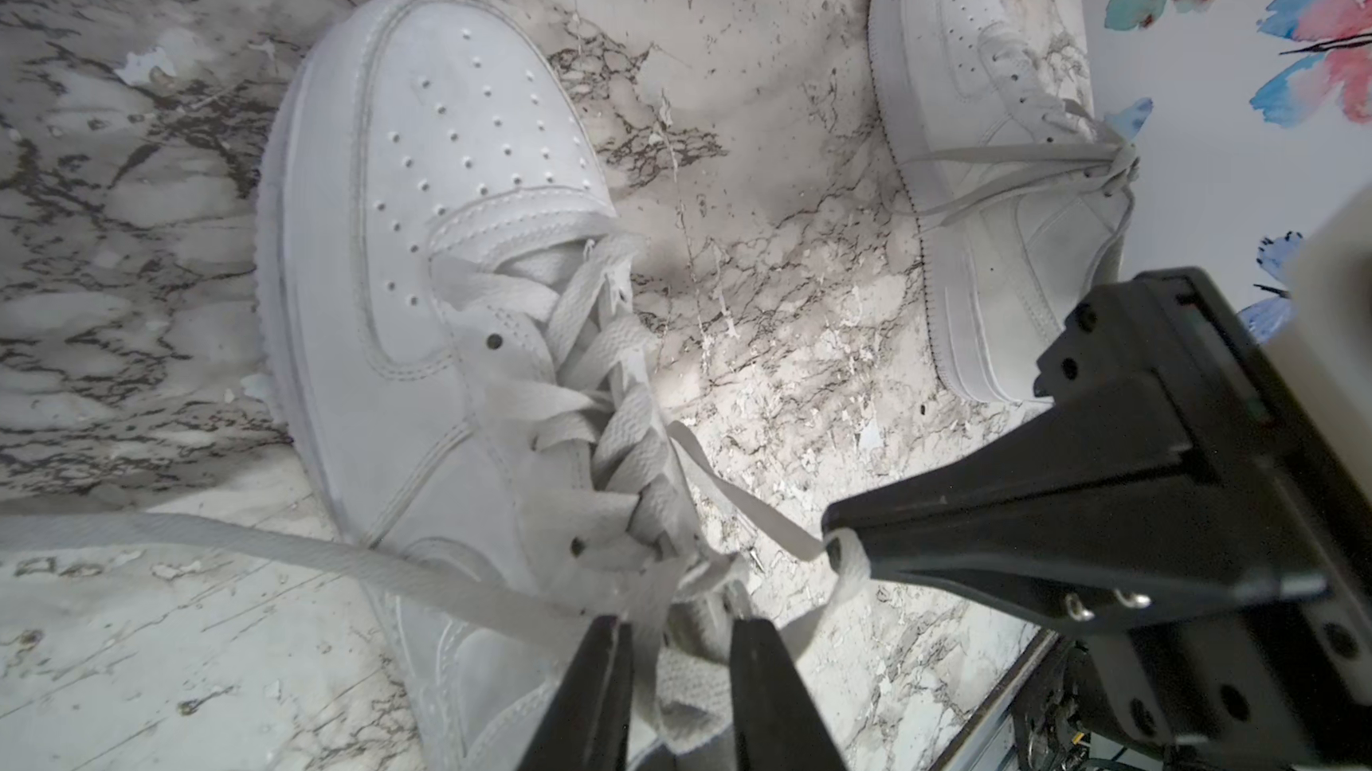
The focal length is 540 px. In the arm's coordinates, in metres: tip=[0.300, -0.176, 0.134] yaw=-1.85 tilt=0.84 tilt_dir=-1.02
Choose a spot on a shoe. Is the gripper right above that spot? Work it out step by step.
Shoe: at (1016, 171)
Going straight down, the gripper lands at: (658, 628)
Offset right in the picture ≈ 0.268 m
Offset up in the picture ≈ 0.161 m
Picture right, in the arm's axes = (cos(yaw), sin(yaw)) = (cos(-1.85), sin(-1.85)) = (-0.276, -0.961)
Picture up, in the arm's axes = (-sin(yaw), cos(yaw)) = (0.961, -0.276)
Move = offset right * picture right + offset up * picture up = 0.268 * (-0.276, -0.961) + 0.161 * (0.961, -0.276) = (0.081, -0.302) m
New position = tip + move = (0.300, -0.176) + (0.081, -0.302) = (0.381, -0.478) m
Length of the move = sqrt(0.081^2 + (-0.302)^2) = 0.313 m
Lined up (within 0.02 m)? 0.313 >= 0.02, so no
